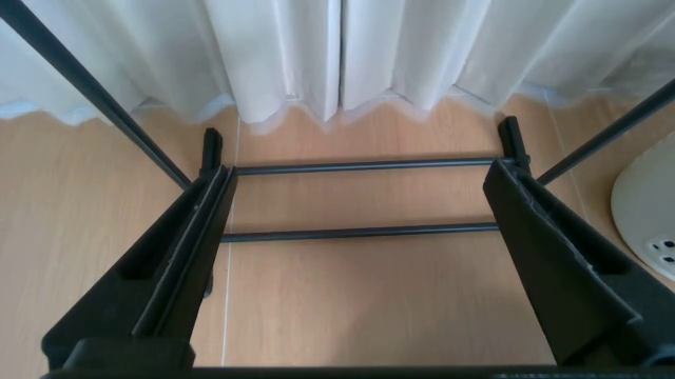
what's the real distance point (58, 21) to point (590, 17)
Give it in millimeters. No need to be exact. 1062 millimeters.
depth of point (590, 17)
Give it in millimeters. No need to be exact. 722 millimeters.
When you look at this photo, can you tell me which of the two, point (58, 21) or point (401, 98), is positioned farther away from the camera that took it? Point (401, 98).
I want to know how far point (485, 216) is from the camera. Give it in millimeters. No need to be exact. 803 millimeters.
